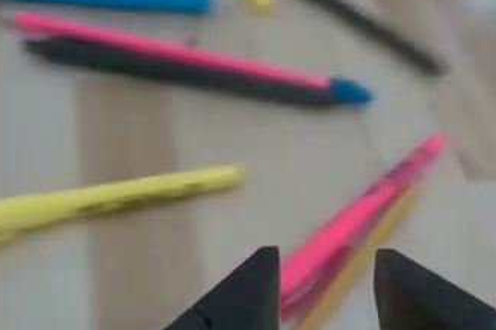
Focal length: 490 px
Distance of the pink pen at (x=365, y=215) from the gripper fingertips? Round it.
11 centimeters

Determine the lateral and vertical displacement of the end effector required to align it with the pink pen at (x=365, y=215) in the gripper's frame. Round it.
right by 2 centimeters; down by 3 centimeters

